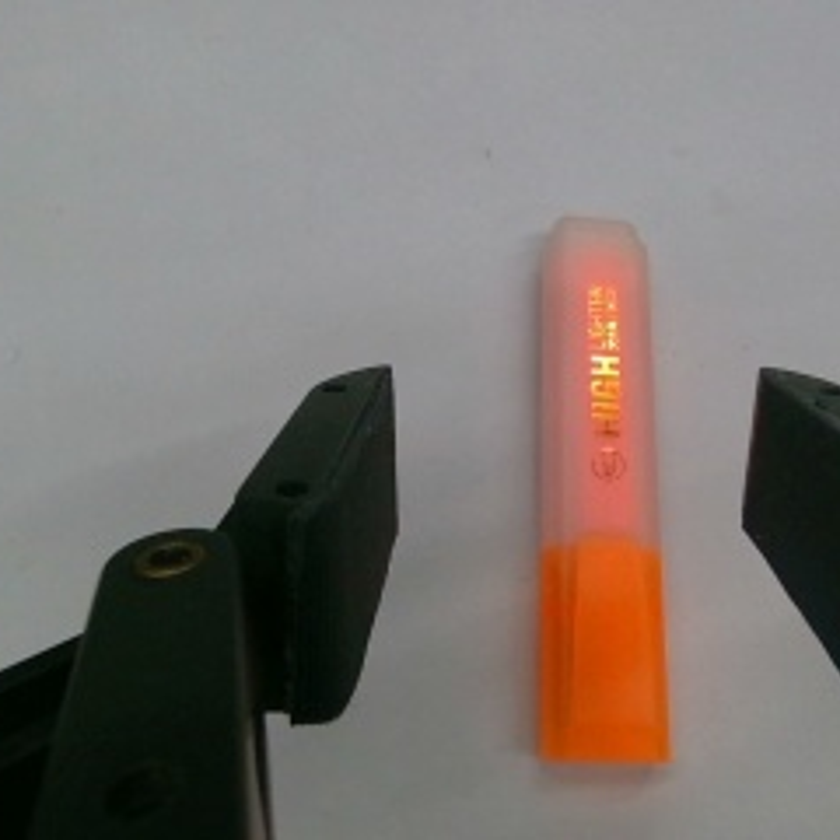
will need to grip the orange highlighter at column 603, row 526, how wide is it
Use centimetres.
About 2.4 centimetres
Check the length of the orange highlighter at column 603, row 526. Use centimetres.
About 11.8 centimetres
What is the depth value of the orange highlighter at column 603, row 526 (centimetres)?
About 15.2 centimetres
